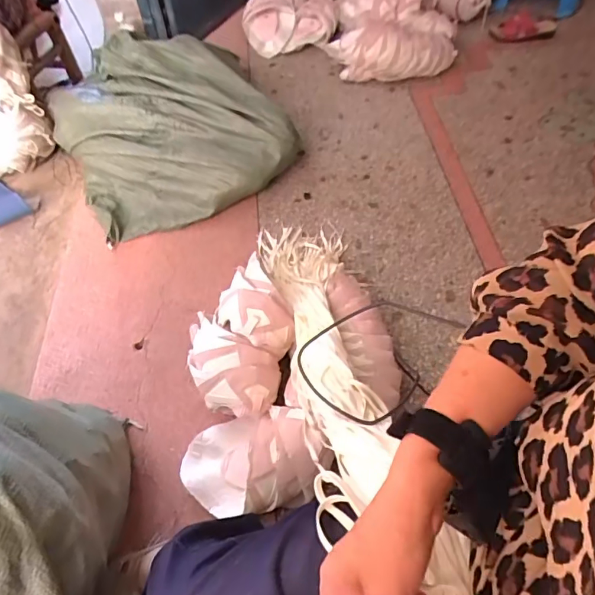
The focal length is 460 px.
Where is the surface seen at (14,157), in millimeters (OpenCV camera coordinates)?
(-820, -407, 1344)

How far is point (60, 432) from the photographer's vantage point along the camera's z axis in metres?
0.655

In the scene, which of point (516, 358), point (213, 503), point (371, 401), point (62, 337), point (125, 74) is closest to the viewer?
point (516, 358)

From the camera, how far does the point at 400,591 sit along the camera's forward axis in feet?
0.886

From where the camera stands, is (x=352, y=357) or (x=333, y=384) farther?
(x=352, y=357)

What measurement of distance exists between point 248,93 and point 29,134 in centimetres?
63.2

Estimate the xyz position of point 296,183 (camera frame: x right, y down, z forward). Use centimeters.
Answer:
(-0.3, -33.0, 133.9)

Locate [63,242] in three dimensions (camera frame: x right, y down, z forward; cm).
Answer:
(-62.8, -14.9, 124.7)

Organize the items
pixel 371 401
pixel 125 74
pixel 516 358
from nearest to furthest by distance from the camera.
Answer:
pixel 516 358 < pixel 371 401 < pixel 125 74

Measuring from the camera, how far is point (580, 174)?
131.0cm

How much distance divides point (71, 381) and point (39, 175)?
30.79 inches

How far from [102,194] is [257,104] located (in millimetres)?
504

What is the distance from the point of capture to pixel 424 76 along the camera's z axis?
63.33 inches

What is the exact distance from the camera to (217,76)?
1276 millimetres

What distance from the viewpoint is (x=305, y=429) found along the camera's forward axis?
0.767 m

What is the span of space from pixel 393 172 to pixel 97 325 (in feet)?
2.950

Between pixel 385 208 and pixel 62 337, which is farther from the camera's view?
pixel 385 208

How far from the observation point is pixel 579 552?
235 millimetres

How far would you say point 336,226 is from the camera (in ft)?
3.989

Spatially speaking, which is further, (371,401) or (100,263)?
(100,263)

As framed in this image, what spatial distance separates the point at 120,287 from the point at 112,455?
1.639ft

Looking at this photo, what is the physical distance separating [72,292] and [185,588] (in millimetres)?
911

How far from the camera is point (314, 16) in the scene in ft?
5.850
